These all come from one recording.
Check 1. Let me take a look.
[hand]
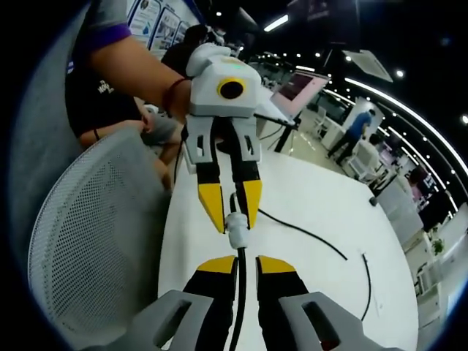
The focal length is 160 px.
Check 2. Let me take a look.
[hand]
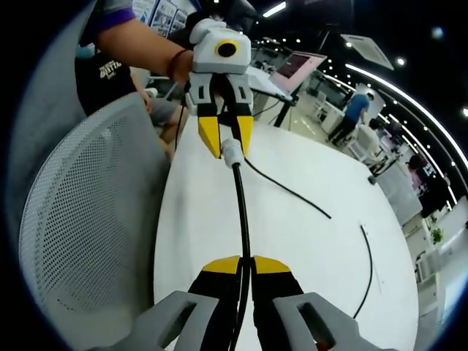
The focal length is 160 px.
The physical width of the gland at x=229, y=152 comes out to 0.7 inches.
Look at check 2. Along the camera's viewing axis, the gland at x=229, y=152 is 5.9 inches out.
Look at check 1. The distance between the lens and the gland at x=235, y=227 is 5.1 inches.
